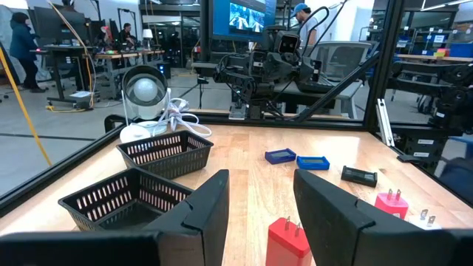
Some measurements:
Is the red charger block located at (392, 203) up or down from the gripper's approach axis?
down

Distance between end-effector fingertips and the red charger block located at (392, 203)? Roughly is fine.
12 inches

